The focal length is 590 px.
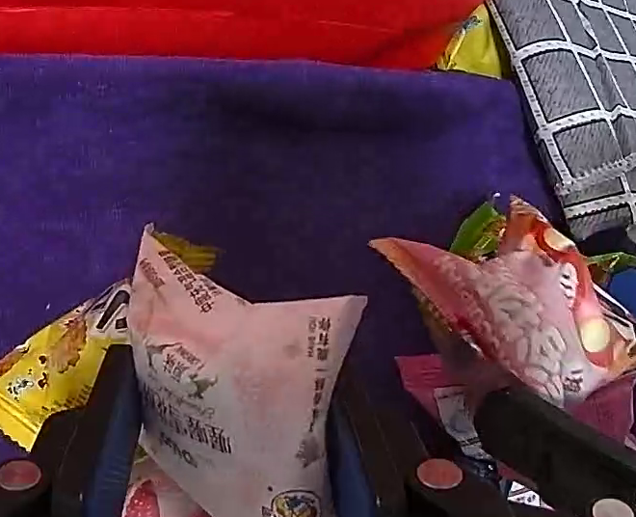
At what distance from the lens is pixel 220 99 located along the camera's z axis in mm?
223

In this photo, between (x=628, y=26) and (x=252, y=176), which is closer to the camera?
(x=252, y=176)

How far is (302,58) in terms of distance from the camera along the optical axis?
0.24 meters

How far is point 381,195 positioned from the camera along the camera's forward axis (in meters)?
0.26

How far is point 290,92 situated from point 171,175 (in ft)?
0.19

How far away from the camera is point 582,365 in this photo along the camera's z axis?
0.544 ft

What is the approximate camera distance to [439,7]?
0.787 feet

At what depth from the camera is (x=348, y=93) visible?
24.4cm

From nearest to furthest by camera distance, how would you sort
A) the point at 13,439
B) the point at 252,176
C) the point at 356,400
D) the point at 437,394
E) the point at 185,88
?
the point at 356,400 < the point at 13,439 < the point at 437,394 < the point at 185,88 < the point at 252,176

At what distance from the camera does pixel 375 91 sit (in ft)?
0.82

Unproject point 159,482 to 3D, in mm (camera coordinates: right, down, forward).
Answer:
(-40, 60, 146)

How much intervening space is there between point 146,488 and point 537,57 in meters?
0.25

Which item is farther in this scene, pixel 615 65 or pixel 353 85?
pixel 615 65

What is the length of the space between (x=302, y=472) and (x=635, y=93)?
1.033 ft

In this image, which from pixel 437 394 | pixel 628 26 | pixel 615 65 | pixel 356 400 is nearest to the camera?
pixel 356 400

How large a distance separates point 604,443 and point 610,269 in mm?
106

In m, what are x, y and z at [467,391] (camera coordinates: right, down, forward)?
(0.047, 0.041, 0.176)

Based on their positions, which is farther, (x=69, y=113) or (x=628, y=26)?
(x=628, y=26)

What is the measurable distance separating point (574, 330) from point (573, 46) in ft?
0.61

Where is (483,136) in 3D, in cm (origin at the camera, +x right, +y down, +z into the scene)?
(8.5, -6.0, 28.8)

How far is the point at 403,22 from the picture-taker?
9.50 inches

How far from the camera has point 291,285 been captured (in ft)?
0.74

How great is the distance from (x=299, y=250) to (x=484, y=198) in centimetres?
10.5
